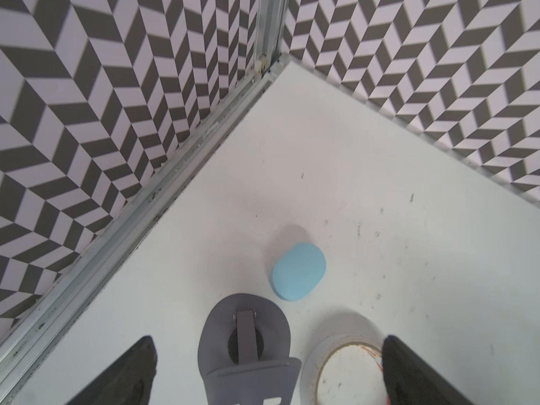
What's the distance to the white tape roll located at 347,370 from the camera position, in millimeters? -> About 226 mm.
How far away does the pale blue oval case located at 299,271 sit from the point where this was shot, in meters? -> Estimated at 0.231 m.
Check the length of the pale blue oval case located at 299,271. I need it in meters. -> That's around 0.061 m.
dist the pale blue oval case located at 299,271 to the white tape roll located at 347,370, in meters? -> 0.098 m or so.
